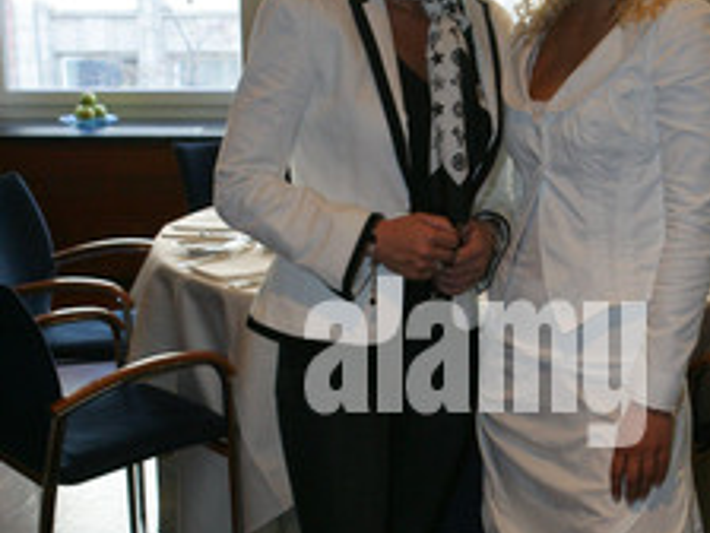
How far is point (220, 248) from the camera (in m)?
3.68
